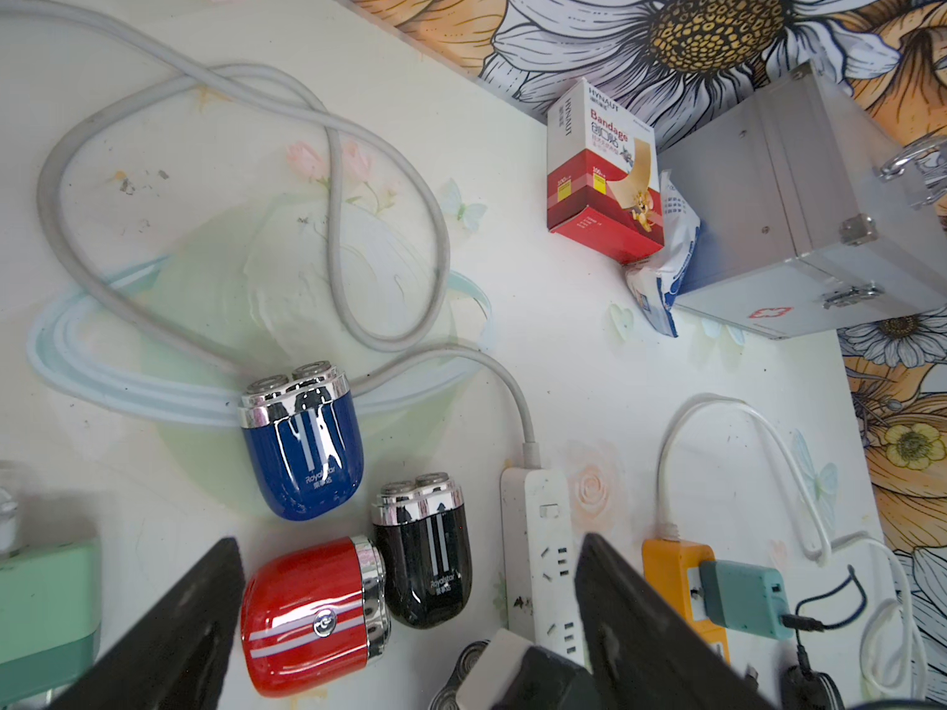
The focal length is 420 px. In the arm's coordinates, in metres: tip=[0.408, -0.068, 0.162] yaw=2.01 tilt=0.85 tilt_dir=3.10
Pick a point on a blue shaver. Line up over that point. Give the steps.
Blue shaver: at (305, 461)
Where the gripper would land: (295, 499)
Gap right in the image ≈ 0.003 m
Gap up in the image ≈ 0.018 m
Image right, in the arm's axes = (cos(yaw), sin(yaw)) = (cos(2.01), sin(2.01)) = (-0.425, 0.905)
Image up, in the arm's axes = (-sin(yaw), cos(yaw)) = (-0.905, -0.425)
Move = gap right · image right + gap up · image up = 0.003 · (-0.425, 0.905) + 0.018 · (-0.905, -0.425) = (-0.018, -0.005) m
Target = tip + move = (0.408, -0.068) + (-0.018, -0.005) = (0.390, -0.073) m
Distance to move = √((-0.018)² + (-0.005)²) = 0.019 m
Lined up before the move (within 0.02 m)? 0.019 < 0.02, so yes
